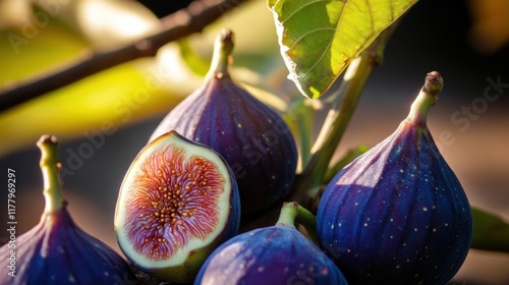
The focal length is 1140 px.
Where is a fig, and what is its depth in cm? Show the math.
Position in the image: (237, 131)
Opposite edges: (205, 78), (282, 196)
Size in pixels = sqrt((282 - 205)**2 + (196 - 78)**2) = 141 px
Physical size ~ 4.8 cm
Depth = focal length * physical size / size in pixels = 1140 * 4.8 / 141 = 38.8 cm
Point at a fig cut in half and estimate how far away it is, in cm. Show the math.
Position in the image: (175, 208)
Opposite edges: (157, 277), (193, 141)
Size in pixels = sqrt((193 - 157)**2 + (277 - 141)**2) = 141 px
Physical size ~ 4.5 cm
Depth = focal length * physical size / size in pixels = 1140 * 4.5 / 141 = 36.4 cm
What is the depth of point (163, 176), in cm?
37.1
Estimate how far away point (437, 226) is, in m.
0.345
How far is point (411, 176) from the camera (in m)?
0.348
